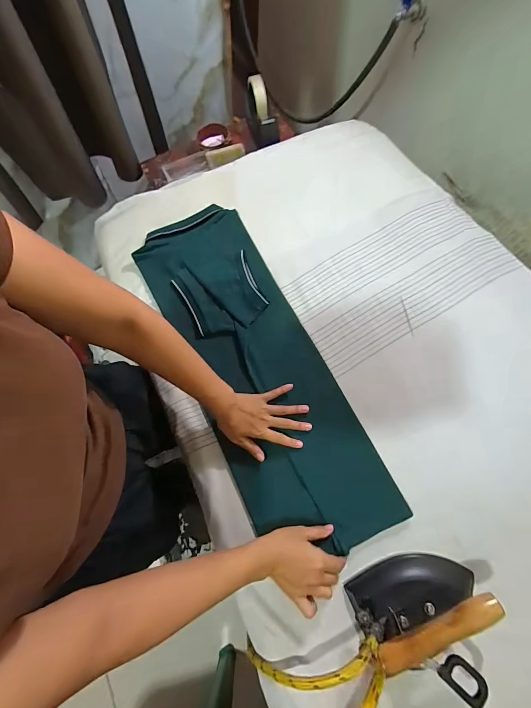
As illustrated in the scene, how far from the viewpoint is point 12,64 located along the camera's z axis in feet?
1.779

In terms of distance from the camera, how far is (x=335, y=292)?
64.9 centimetres

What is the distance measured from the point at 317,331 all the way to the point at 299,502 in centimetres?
32.4

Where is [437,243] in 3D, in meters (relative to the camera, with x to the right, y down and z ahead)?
(0.367, -0.236, 0.655)

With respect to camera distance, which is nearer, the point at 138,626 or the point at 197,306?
the point at 138,626

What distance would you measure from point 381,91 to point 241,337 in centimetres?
87.3

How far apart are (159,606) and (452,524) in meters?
0.467

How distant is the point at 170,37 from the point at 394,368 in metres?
1.024

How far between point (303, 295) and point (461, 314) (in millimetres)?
304

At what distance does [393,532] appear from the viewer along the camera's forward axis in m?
0.524

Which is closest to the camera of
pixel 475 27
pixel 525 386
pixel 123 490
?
pixel 123 490

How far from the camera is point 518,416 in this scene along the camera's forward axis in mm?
529

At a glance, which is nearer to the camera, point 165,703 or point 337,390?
point 337,390

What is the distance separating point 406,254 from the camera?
0.661m

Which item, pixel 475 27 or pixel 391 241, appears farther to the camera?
pixel 475 27

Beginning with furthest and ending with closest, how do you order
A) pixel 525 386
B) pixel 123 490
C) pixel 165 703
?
pixel 165 703 > pixel 525 386 > pixel 123 490

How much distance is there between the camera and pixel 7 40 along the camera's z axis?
51.1 cm

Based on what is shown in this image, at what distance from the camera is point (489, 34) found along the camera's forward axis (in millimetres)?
751

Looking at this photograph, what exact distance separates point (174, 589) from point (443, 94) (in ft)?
4.306

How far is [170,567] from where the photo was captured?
1.293 ft

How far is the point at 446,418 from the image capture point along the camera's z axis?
21.65 inches

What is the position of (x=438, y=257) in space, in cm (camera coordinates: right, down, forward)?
(36.2, -20.1, 64.2)

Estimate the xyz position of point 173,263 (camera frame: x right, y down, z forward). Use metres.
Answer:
(-0.202, -0.198, 0.674)
